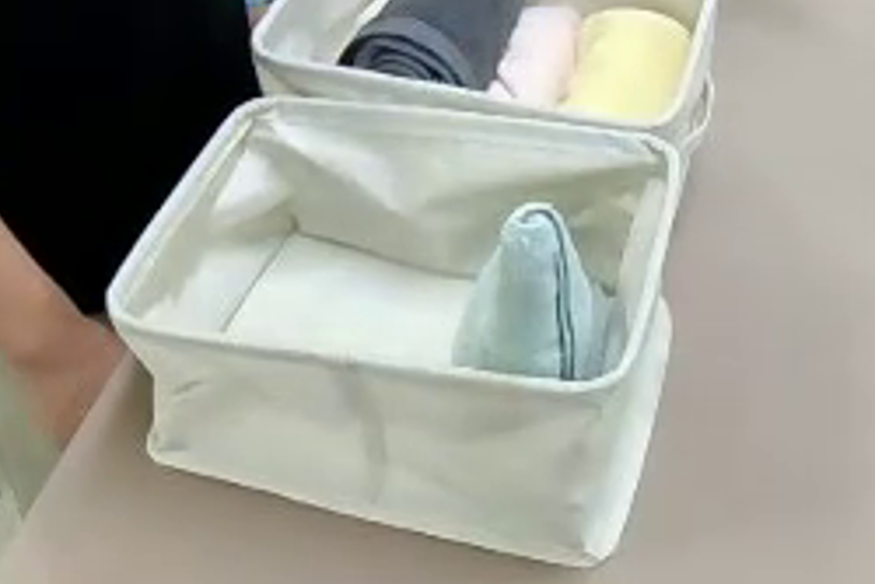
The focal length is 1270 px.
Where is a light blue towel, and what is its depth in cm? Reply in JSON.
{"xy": [540, 316], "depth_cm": 58.8}
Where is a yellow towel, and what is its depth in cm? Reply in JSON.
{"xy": [631, 54], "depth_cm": 83.8}
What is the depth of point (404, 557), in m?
0.689
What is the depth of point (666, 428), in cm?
74.1
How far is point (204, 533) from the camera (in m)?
0.705
